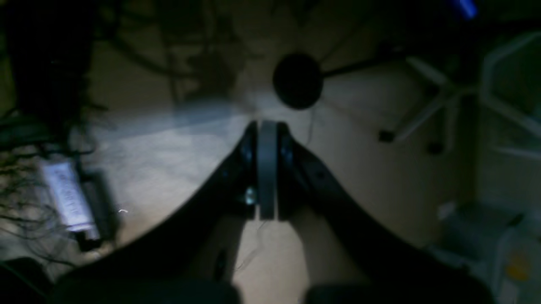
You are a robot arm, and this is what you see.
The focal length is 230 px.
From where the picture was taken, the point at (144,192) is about 37 cm away.
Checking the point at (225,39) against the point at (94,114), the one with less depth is the point at (94,114).
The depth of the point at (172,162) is 37 cm.
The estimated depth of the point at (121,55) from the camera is 33 cm.
